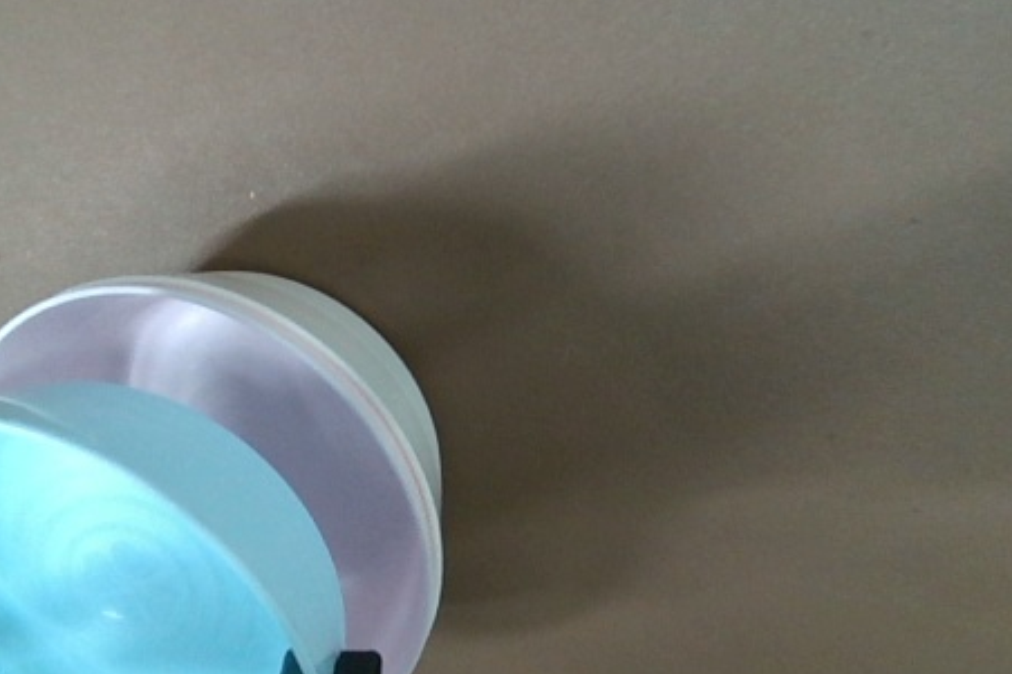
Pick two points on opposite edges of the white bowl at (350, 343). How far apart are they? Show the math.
Actual size ≈ 11.0 cm
Edges: (67, 290), (441, 556)
Size in the image = sqrt((441 - 67)^2 + (556 - 290)^2) = 459 px
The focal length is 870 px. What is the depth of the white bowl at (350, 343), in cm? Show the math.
Depth = focal length * actual size / size in the image = 870 * 11.0 / 459 = 20.8 cm
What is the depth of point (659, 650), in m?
0.229
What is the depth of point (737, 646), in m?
0.222
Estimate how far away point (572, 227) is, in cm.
19.5
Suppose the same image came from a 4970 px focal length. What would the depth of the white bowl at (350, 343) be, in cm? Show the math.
Depth = focal length * actual size / size in the image = 4970 * 11.0 / 459 = 119.1 cm
